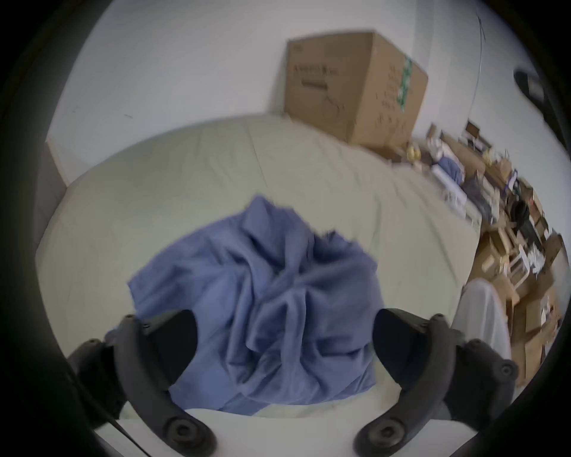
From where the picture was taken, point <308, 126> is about 74 cm away.
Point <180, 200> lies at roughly 32 cm from the camera.
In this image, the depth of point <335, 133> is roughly 64 cm.
